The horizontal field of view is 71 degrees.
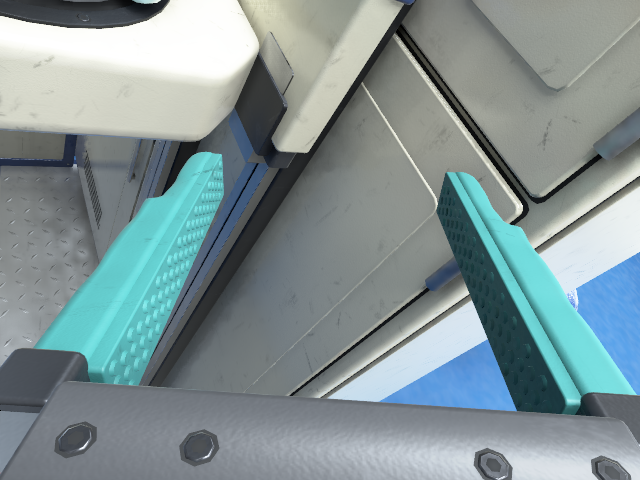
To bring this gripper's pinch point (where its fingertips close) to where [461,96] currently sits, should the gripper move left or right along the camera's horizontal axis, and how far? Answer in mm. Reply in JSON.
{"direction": "right", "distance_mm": 63}

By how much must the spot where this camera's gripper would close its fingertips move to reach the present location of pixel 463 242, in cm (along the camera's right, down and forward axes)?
(4.0, 2.2, -2.9)

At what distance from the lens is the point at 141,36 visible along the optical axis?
202mm

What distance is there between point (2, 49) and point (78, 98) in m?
0.033

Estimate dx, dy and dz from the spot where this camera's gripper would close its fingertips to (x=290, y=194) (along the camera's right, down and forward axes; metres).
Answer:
(-0.026, -0.012, 0.163)

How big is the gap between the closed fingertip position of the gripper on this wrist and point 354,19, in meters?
0.081

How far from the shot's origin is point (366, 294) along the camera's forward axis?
0.901 ft

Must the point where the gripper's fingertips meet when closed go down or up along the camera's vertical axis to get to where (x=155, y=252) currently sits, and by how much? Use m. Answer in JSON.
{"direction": "down", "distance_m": 0.024}

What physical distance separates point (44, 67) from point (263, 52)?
0.370 feet

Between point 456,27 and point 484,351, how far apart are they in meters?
1.547

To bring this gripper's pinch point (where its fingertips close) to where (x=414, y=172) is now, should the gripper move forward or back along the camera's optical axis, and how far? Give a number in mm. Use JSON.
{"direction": "forward", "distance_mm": 70}

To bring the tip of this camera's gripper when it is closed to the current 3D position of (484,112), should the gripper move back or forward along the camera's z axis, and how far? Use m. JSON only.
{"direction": "forward", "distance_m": 0.037}

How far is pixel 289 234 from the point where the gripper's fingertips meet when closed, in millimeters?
171

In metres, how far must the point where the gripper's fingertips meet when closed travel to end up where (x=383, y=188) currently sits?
0.094

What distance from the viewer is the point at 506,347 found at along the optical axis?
0.341 ft

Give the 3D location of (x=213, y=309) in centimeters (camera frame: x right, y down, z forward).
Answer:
(-10.9, 7.1, 45.5)

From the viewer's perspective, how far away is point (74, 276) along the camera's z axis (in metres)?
0.878

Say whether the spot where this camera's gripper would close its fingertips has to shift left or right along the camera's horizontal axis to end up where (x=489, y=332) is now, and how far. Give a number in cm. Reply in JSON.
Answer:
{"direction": "right", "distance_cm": 3.9}

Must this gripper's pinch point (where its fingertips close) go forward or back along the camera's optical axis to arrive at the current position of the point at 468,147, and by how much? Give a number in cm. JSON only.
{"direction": "forward", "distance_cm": 4.5}

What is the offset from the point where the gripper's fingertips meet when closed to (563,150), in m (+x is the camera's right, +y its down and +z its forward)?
(0.092, -0.014, 0.011)
